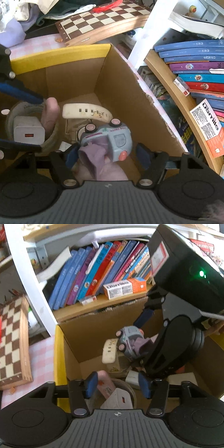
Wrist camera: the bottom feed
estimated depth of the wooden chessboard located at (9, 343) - 272 millimetres
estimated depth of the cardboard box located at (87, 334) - 250 millimetres
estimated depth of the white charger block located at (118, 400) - 165 millimetres
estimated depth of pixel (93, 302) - 423 millimetres
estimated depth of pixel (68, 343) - 248 millimetres
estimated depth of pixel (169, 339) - 123 millimetres
